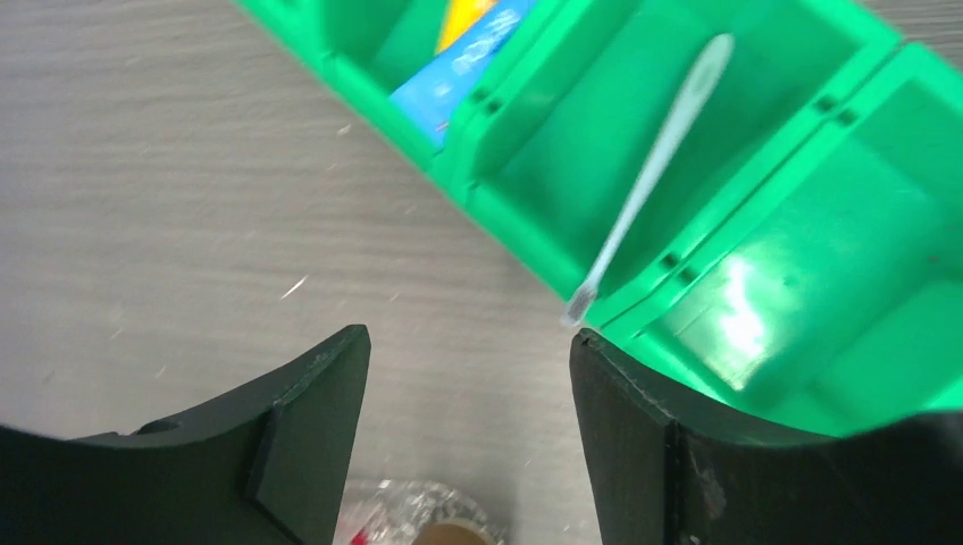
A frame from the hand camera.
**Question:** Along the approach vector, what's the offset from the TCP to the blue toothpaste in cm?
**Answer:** Along the tool axis, the blue toothpaste sits beyond the tool tip by 18.0 cm.

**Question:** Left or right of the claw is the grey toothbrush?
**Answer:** Relative to the end effector, the grey toothbrush falls on the right.

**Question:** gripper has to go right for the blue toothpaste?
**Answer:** No.

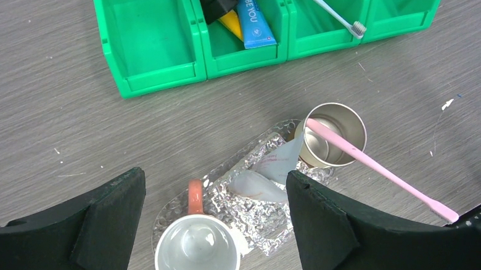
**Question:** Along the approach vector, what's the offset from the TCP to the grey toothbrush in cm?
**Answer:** Along the tool axis, the grey toothbrush sits beyond the tool tip by 27.7 cm.

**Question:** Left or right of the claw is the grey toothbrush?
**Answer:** Relative to the end effector, the grey toothbrush falls on the right.

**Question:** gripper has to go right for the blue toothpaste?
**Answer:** Yes.

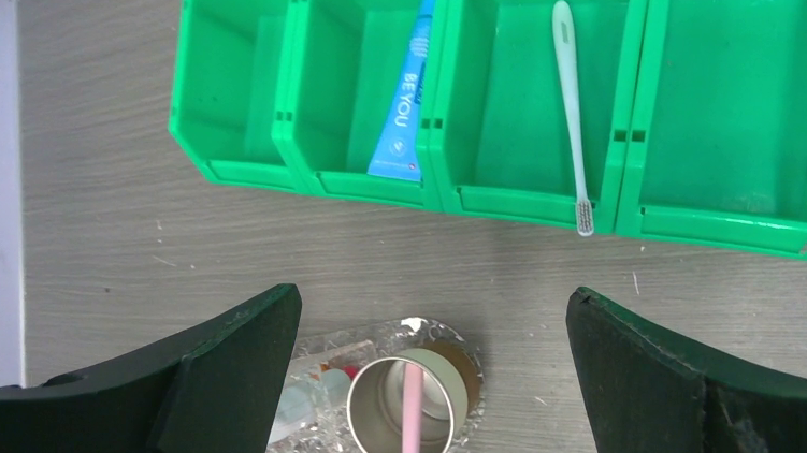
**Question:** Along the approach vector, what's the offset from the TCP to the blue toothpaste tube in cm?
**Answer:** Along the tool axis, the blue toothpaste tube sits beyond the tool tip by 18.8 cm.

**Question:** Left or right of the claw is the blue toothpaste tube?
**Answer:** Relative to the end effector, the blue toothpaste tube falls on the left.

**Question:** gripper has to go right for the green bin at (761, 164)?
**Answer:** Yes.

